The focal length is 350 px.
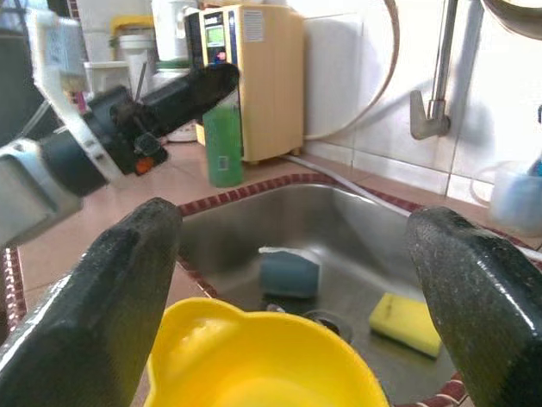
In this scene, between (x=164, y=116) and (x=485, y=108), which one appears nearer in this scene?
(x=164, y=116)

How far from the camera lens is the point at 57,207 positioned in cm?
22.2

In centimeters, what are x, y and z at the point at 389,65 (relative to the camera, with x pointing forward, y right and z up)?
(50.3, 17.4, 20.3)

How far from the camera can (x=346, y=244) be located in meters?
0.62

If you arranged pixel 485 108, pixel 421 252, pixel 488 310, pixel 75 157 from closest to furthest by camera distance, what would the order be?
pixel 488 310 < pixel 421 252 < pixel 75 157 < pixel 485 108

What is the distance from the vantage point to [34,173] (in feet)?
0.69

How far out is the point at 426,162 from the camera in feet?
1.85

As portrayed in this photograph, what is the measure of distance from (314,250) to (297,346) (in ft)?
1.58

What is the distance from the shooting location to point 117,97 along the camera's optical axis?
225 mm

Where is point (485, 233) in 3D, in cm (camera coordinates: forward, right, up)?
(7.6, 4.8, -0.7)

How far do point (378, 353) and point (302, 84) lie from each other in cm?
50.6

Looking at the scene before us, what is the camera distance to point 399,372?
0.44 m

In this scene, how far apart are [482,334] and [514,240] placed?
0.43 m

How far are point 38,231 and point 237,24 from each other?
1.605 feet

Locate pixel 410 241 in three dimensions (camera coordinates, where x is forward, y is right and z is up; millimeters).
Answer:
(99, 40, -11)

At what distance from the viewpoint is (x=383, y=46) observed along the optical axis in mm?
569

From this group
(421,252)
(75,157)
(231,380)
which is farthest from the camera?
(75,157)

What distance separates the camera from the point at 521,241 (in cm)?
41.0

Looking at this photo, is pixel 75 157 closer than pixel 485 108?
Yes

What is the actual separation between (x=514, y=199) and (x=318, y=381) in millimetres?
373

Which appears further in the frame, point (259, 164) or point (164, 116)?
point (259, 164)

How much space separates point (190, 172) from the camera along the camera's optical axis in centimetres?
68.4

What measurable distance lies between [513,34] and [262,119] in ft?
1.29
